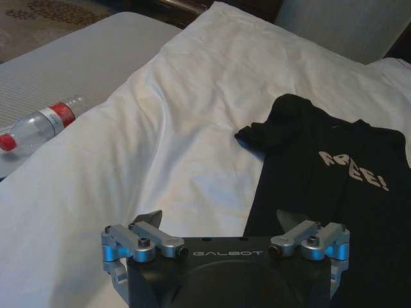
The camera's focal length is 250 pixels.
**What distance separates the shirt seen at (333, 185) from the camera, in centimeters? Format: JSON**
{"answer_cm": 44.5}

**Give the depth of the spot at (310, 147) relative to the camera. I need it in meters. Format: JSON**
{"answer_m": 0.514}

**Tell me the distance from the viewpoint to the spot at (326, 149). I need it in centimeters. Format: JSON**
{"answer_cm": 53.3}

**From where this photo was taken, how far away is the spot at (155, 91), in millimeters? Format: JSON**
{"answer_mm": 525}

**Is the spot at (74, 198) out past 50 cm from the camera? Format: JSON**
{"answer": false}

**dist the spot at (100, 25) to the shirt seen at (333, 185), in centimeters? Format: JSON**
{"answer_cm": 125.2}

